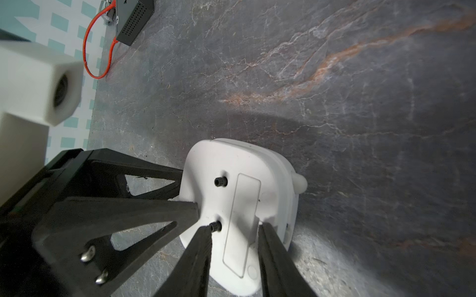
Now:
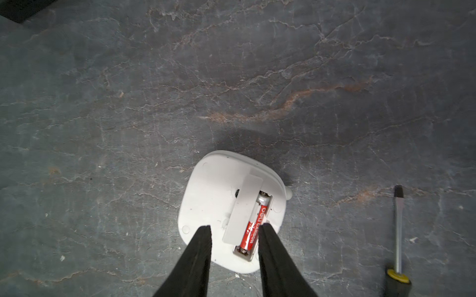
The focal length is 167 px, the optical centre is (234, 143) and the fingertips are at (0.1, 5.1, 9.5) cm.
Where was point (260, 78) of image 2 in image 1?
[283, 45]
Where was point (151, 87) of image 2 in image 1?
[187, 76]
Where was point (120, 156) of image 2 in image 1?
[163, 139]
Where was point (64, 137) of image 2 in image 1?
[138, 123]
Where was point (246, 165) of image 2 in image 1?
[234, 149]
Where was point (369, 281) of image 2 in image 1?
out of view
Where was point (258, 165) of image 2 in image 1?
[252, 148]
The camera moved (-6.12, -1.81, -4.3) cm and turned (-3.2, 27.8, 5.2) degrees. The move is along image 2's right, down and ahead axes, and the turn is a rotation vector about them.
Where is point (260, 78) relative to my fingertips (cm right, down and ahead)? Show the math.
Match in image 1: (283, 45)
Lens distortion: small
With the camera's turn undone = (283, 45) rotated by (3.2, -27.8, -5.2) degrees = (191, 33)
Parallax in x = 191 − 260 = -69 px
Pixels from centre = 191 − 234 = -43 px
Depth = (focal length × move right − pixels from centre × move ahead) ÷ parallax = (167 × (-6.12) − (-43) × (-4.3)) ÷ (-69) = (-1022.04 − 184.9) ÷ (-69) = -1206.94 ÷ (-69) = 17.5 cm
Right of the camera ≈ 2.7 cm
Down from the camera ≈ -6.4 cm
Offset = (right, down, depth) − fingertips = (2.7, -6.4, 17.5) − (0.1, 5.1, 9.5) = (2.6, -11.5, 8.0) cm
Would the fingertips close on that exact spot? no
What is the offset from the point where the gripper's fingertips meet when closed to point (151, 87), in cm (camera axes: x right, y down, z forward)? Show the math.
Match in image 1: (187, 76)
Lens distortion: small
With the camera's turn undone = (187, 76) rotated by (3.2, -27.8, -5.2) degrees = (62, 50)
Parallax in x = 62 − 151 = -89 px
Pixels from centre = 62 − 234 = -172 px
Depth = (focal length × move right − pixels from centre × move ahead) ÷ parallax = (167 × (-6.12) − (-172) × (-4.3)) ÷ (-89) = (-1022.04 − 739.6) ÷ (-89) = -1761.64 ÷ (-89) = 19.8 cm
Right of the camera ≈ -9.8 cm
Down from the camera ≈ -6.2 cm
Offset = (right, down, depth) − fingertips = (-9.8, -6.2, 19.8) − (0.1, 5.1, 9.5) = (-9.9, -11.3, 10.3) cm
Would the fingertips close on that exact spot? no
